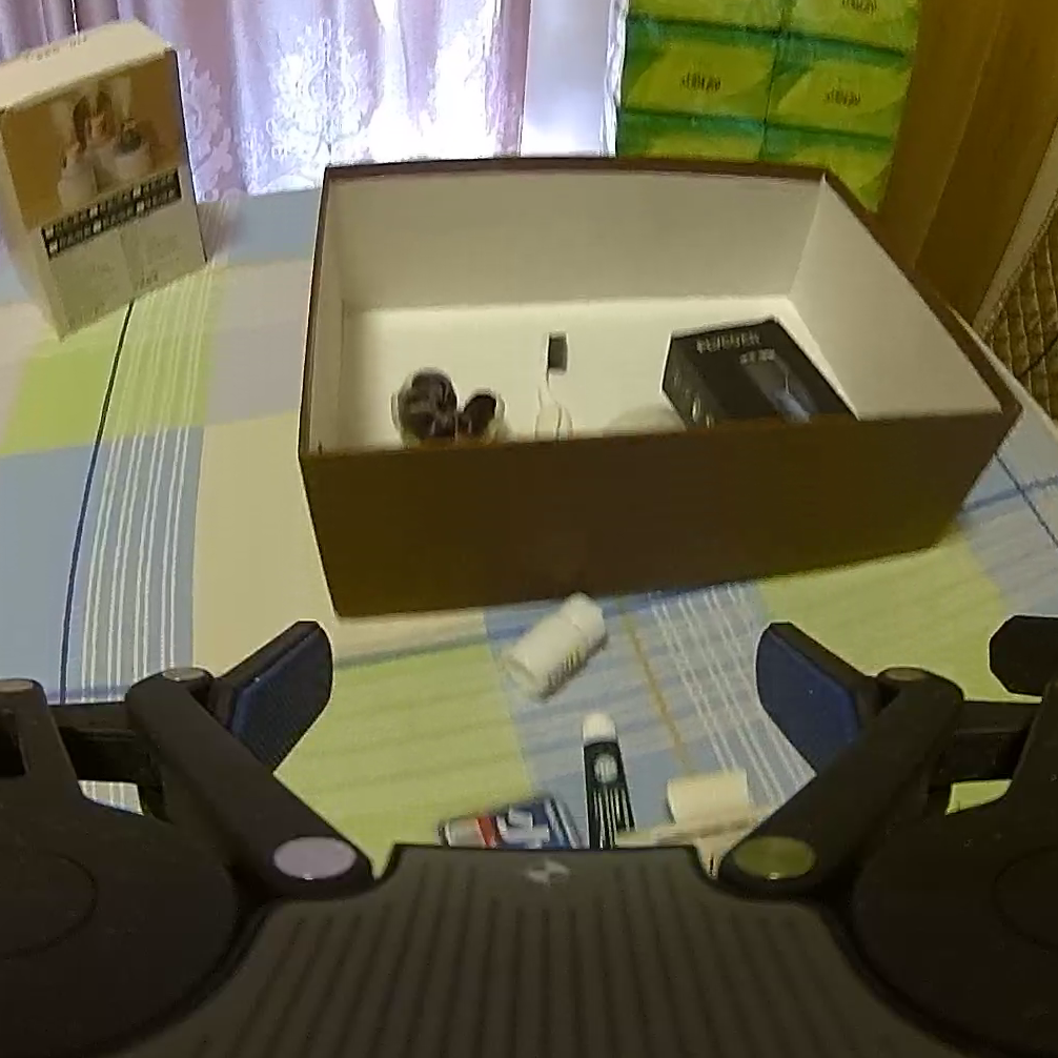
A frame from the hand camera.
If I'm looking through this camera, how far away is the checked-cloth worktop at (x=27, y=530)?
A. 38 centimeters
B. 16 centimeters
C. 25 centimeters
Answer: A
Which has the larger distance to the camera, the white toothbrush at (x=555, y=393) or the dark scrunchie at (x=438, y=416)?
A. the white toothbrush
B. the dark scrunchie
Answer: A
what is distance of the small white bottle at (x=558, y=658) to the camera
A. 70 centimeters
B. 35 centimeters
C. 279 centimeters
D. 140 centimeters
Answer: B
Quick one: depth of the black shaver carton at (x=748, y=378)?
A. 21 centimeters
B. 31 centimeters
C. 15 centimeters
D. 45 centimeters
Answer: D
